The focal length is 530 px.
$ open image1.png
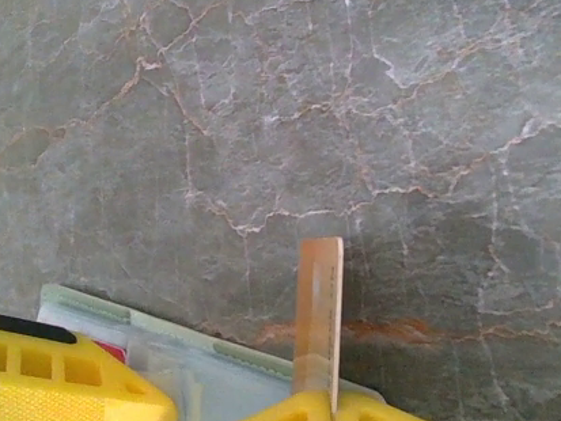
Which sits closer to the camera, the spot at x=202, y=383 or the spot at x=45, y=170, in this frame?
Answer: That's the spot at x=202, y=383.
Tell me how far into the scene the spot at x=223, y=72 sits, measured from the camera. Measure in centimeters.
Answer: The camera is 16.1 centimeters from the spot at x=223, y=72.
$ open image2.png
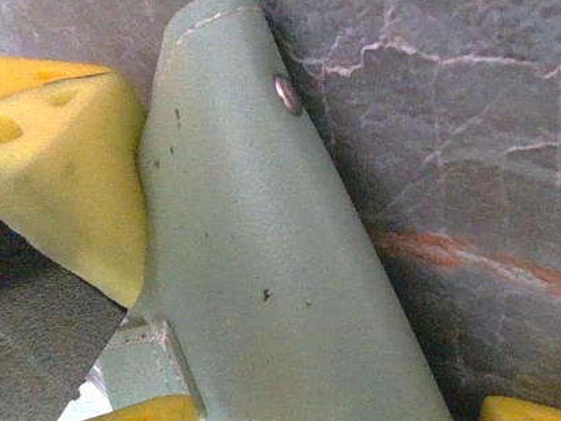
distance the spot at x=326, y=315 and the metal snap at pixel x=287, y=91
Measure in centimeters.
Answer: Around 3.2 centimeters, point to point.
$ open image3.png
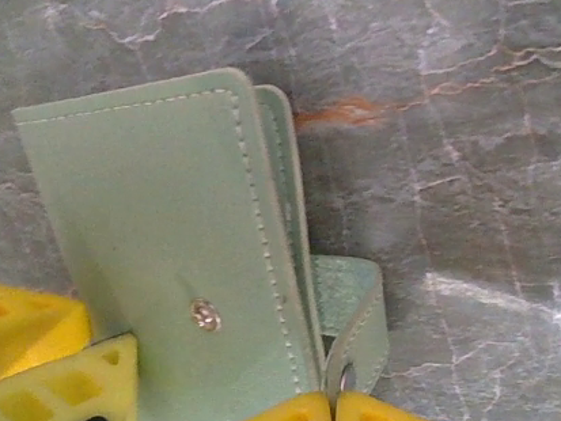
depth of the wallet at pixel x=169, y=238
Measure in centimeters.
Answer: About 12.1 centimeters.
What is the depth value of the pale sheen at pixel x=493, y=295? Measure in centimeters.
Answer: Roughly 11.3 centimeters from the viewpoint.
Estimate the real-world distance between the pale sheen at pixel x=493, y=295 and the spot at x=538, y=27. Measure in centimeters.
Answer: approx 5.6 centimeters
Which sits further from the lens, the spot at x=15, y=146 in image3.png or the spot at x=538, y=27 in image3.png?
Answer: The spot at x=15, y=146 in image3.png, I'd say.
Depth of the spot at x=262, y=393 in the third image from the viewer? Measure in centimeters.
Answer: It's roughly 12.1 centimeters from the lens.
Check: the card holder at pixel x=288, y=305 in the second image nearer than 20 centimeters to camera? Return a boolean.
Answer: True
